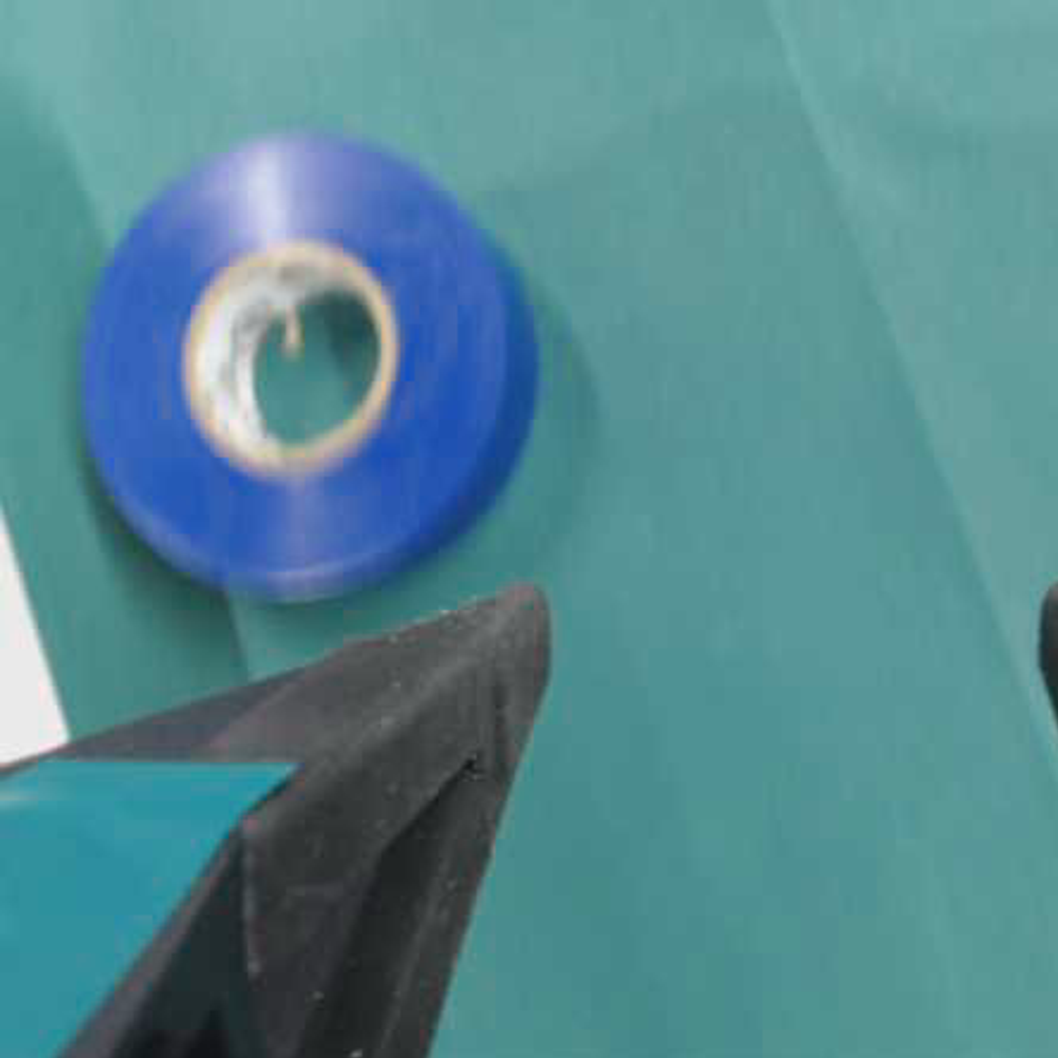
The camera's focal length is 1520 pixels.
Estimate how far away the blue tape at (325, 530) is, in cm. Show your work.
Physical size: about 7.6 cm
Opposite edges: (120, 504), (480, 234)
Size in pixels = sqrt((480 - 120)^2 + (504 - 234)^2) = 450 px
Distance = focal length * physical size / size in pixels = 1520 * 7.6 / 450 = 25.7 cm
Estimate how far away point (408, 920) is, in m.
0.132
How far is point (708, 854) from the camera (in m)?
0.252
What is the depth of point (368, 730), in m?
0.113
